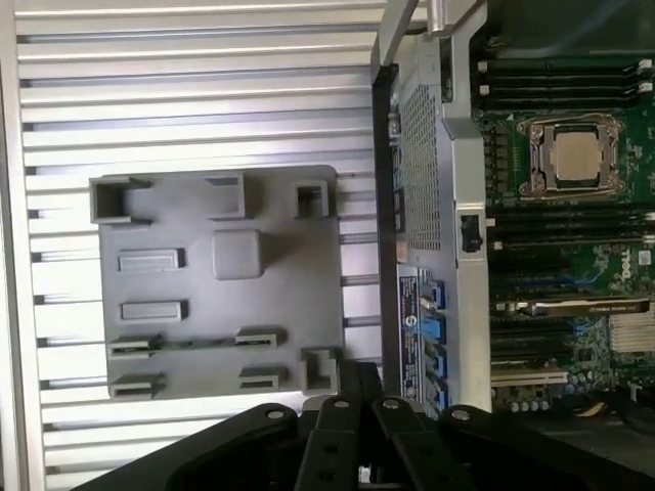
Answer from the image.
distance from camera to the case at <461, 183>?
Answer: About 21.1 cm
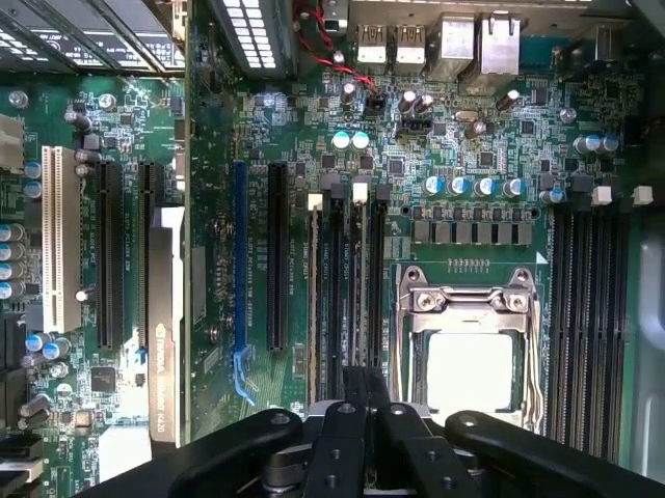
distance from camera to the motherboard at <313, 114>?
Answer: About 20.1 cm
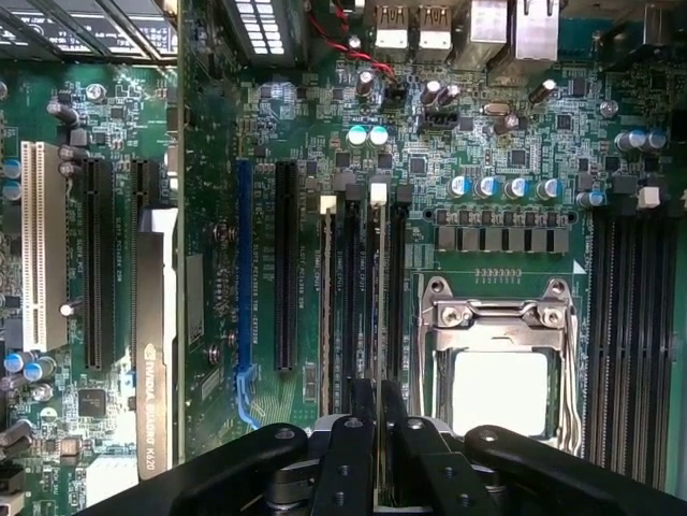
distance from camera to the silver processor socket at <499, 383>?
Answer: About 18.6 cm
